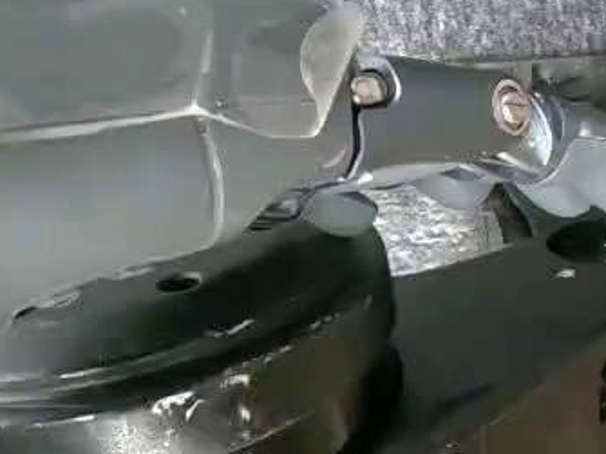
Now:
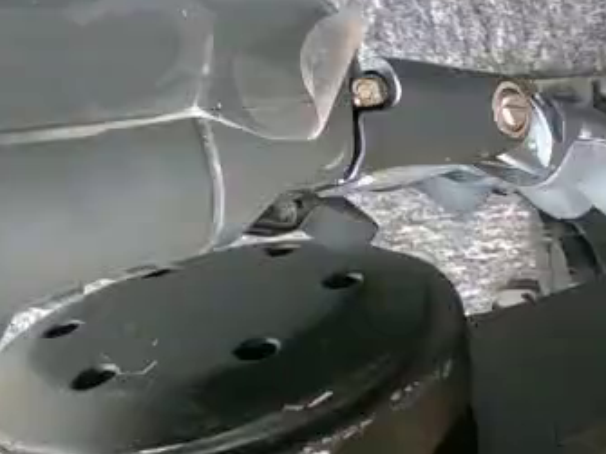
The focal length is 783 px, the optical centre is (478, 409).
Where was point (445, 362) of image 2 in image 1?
[366, 297]
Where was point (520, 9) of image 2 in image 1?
out of view
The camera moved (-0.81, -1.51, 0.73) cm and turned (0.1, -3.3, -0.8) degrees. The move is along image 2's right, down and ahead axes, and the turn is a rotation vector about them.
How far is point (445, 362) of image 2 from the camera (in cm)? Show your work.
Match in image 1: (366, 297)
Lens distortion: small
Corrected for the turn = (366, 297) rotated by (-0.1, 3.3, 0.8) degrees = (413, 298)
Disparity in y = 298 - 362 = -64 px
Pixels from centre = 298 - 409 = -111 px
Depth = (focal length * move down - pixels from centre * move ahead) / disparity = (783 * (-1.51) - (-111) * 0.73) / (-64) = (-1182.33 - (-81.03)) / (-64) = -1101.3 / (-64) = 17.2 cm
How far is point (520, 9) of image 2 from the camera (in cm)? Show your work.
Match in image 1: out of view, so can't triangulate
Depth: about 59.1 cm
